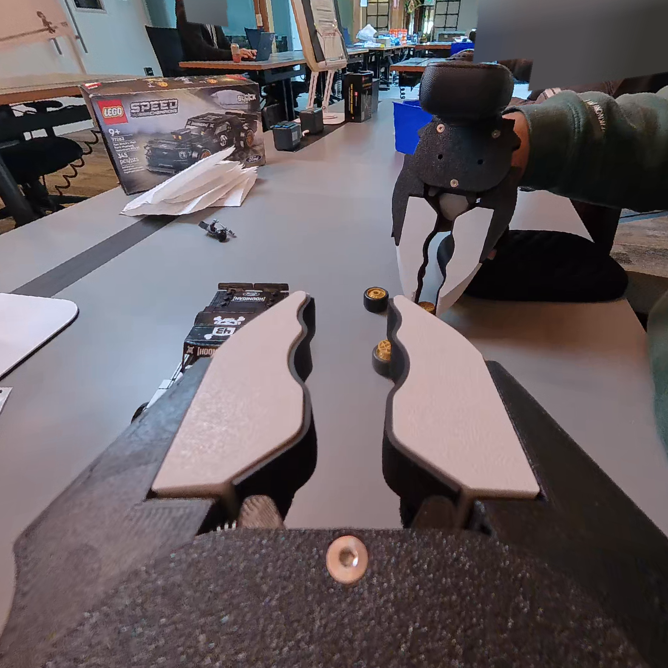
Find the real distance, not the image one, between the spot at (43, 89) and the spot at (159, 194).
160.3 cm
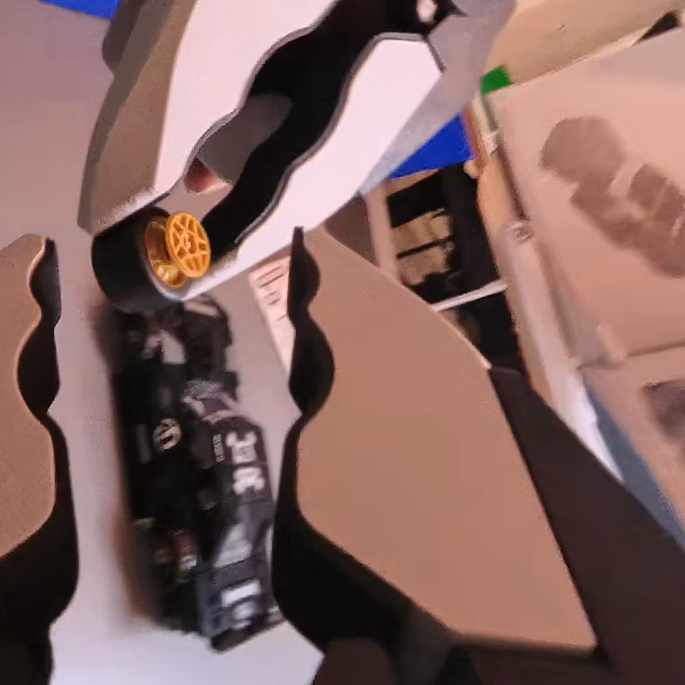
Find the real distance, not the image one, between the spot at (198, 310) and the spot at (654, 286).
28.0 cm
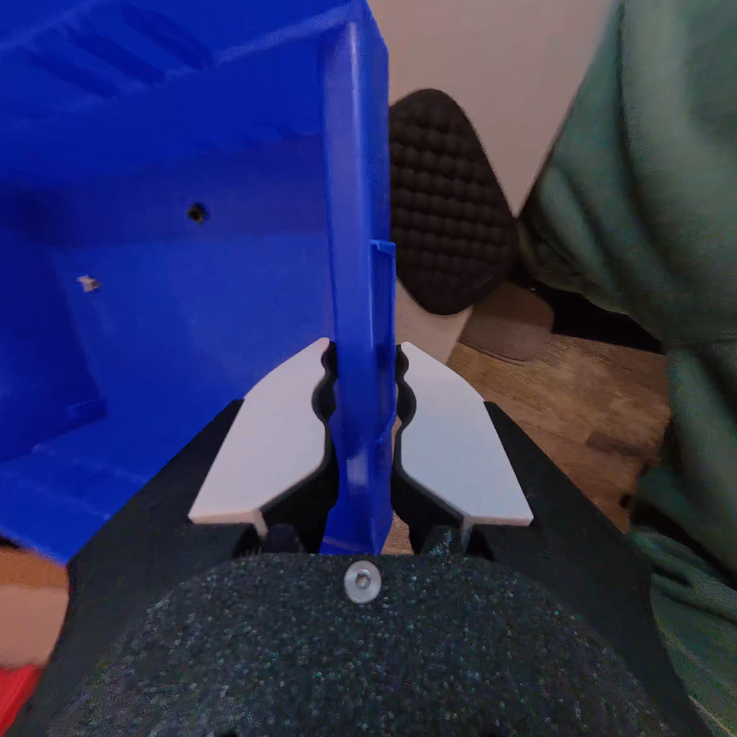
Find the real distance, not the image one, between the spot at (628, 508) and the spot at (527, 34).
214.5 cm
